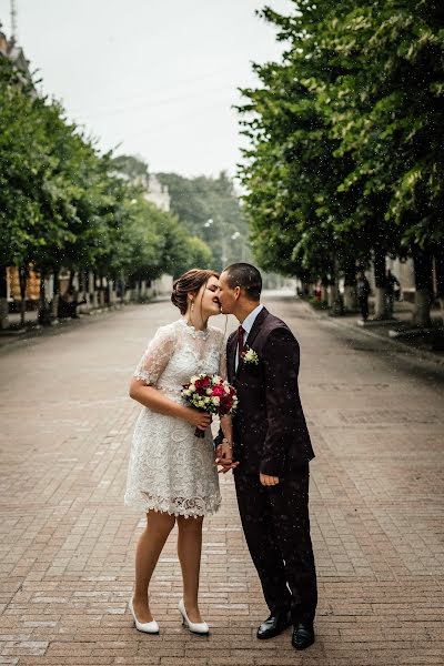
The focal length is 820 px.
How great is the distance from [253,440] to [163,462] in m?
0.48

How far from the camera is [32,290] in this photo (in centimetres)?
4984

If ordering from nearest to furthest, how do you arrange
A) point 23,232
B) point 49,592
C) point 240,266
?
point 240,266 → point 49,592 → point 23,232

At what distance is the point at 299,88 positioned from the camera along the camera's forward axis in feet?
66.2

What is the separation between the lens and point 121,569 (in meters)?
5.22

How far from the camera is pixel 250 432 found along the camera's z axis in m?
4.04

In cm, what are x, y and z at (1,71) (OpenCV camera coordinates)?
(-705, -836, 2609)

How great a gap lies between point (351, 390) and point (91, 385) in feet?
15.1

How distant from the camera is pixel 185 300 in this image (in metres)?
4.19

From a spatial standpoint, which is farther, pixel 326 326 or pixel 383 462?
pixel 326 326

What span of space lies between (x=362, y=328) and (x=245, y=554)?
2282 centimetres

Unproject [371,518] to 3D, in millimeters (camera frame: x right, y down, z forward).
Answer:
(1147, 1428, 6270)

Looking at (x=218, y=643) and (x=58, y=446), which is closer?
(x=218, y=643)

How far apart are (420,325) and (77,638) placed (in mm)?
22126

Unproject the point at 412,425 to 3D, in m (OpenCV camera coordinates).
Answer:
(2.38, 1.16, 10.21)

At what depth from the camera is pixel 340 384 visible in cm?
1422

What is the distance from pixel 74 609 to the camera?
456 centimetres

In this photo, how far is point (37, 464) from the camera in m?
8.36

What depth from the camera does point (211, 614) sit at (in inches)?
178

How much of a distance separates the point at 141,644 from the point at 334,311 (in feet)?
107

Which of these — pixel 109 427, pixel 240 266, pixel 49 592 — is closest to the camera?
pixel 240 266

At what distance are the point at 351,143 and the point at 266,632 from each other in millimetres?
10356

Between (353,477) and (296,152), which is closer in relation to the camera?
(353,477)
